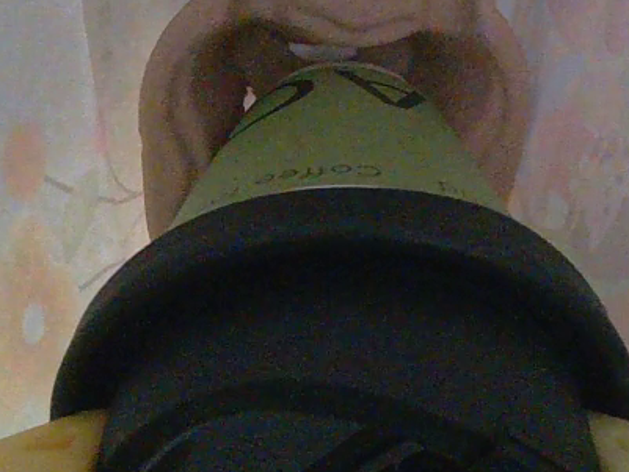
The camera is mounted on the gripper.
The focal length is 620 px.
Which is at a greater distance from the camera, the takeout coffee @ <347, 383> or the surface at <604, 268>?
Answer: The surface at <604, 268>
What is the depth value of the surface at <554, 231>?
Answer: Approx. 23.7cm
Work out how much farther the surface at <132, 168> lies from the camera than the surface at <364, 192> does.
Answer: Approx. 13.8cm
Estimate, in the real 3D scene, the distance from the surface at <96, 267> to the takeout coffee @ <347, 383>.
Answer: Approx. 19.7cm
what is distance between the surface at <132, 168> and the surface at <152, 267>
Answer: Approx. 14.9cm
Has the surface at <96, 267> got more than 30cm of space between it and the camera? Answer yes or no.
Answer: No
